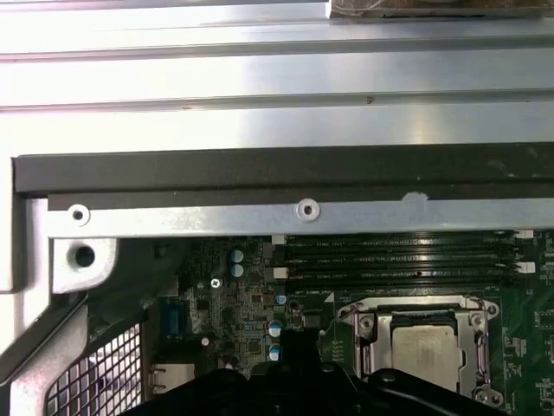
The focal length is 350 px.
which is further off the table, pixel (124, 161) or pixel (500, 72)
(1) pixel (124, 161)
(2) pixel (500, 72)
1
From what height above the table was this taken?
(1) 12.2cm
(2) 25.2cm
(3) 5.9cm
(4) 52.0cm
2
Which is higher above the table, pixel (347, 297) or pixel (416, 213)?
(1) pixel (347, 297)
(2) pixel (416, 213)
2
